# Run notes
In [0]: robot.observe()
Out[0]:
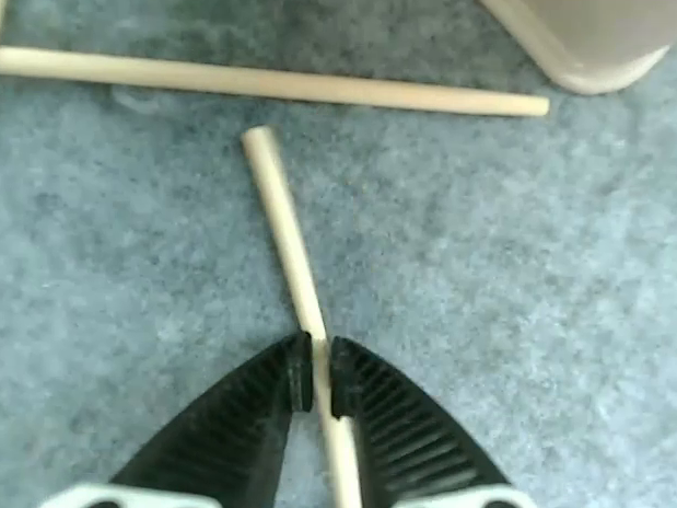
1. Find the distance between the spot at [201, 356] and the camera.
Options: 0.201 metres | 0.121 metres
0.121 metres
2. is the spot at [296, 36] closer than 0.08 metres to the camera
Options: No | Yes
No
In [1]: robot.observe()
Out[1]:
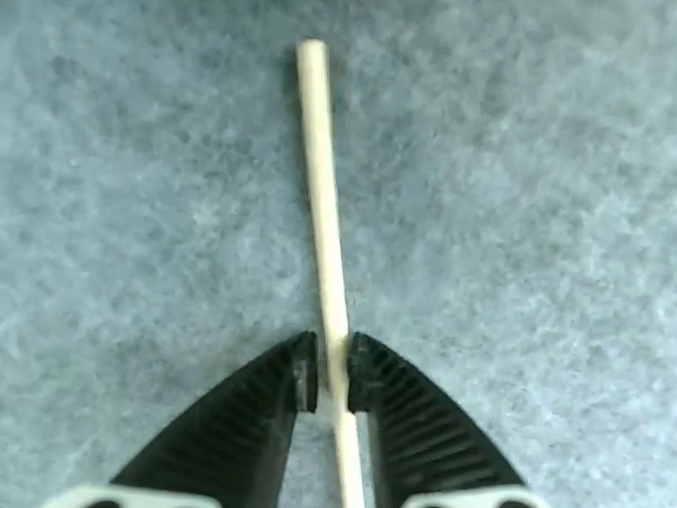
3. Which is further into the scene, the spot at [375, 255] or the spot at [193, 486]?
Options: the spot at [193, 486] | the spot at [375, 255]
the spot at [375, 255]
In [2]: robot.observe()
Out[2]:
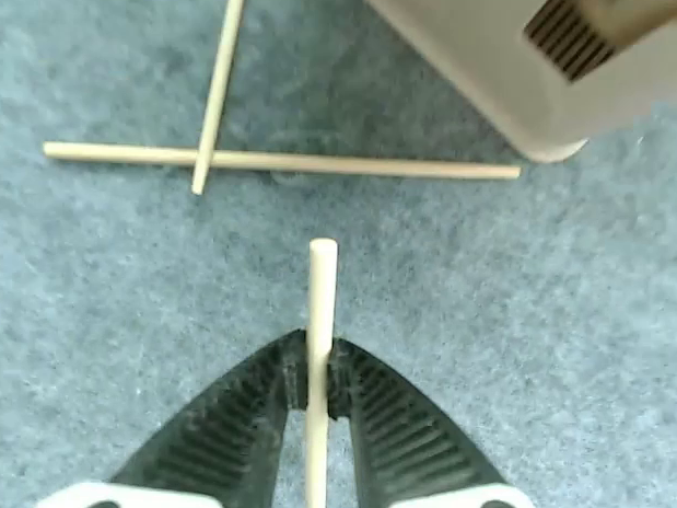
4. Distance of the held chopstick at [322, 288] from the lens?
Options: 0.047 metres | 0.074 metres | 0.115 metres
0.115 metres
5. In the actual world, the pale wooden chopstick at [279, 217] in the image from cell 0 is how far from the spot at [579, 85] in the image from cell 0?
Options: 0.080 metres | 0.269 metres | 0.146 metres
0.080 metres
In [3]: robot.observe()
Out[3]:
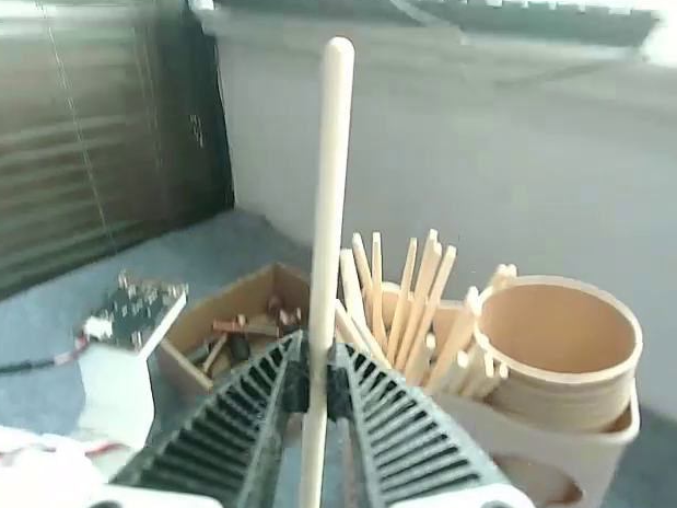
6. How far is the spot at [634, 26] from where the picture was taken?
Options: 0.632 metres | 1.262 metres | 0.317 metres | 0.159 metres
0.317 metres
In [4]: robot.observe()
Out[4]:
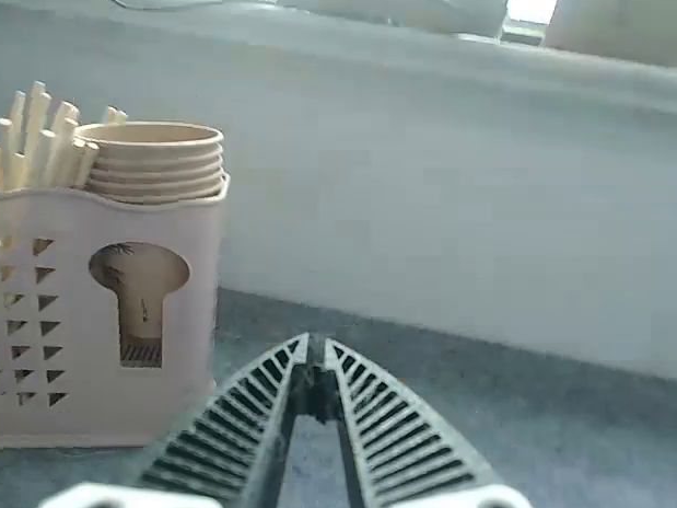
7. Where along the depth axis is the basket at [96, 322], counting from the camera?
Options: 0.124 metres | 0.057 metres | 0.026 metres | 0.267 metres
0.267 metres
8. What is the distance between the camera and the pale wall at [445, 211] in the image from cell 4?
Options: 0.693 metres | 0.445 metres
0.445 metres
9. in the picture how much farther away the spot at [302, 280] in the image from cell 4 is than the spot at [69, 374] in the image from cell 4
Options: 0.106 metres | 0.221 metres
0.221 metres
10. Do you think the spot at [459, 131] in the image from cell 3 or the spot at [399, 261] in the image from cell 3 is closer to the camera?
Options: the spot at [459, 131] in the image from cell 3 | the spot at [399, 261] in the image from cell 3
the spot at [459, 131] in the image from cell 3
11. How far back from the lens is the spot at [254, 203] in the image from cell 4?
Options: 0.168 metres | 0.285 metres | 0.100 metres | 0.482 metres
0.482 metres
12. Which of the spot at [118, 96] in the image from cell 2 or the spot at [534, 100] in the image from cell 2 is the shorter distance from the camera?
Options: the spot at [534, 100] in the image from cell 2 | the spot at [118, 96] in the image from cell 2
the spot at [534, 100] in the image from cell 2
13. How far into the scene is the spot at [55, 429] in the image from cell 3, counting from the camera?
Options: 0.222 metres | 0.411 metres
0.411 metres
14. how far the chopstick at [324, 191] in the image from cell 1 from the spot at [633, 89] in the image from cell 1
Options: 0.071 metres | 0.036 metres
0.071 metres
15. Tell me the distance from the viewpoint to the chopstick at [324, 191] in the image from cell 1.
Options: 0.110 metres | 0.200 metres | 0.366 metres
0.110 metres
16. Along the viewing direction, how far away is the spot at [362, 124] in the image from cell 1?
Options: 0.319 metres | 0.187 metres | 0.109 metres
0.109 metres
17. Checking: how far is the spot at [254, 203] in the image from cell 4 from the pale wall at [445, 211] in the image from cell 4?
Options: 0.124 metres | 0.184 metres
0.184 metres
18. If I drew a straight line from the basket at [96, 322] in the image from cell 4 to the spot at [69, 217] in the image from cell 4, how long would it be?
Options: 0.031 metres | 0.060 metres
0.060 metres
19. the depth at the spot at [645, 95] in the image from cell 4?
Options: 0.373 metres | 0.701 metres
0.373 metres
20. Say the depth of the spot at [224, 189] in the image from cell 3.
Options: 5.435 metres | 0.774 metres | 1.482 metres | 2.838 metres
0.774 metres
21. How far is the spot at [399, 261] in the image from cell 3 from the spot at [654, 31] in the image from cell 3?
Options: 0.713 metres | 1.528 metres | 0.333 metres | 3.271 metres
0.333 metres
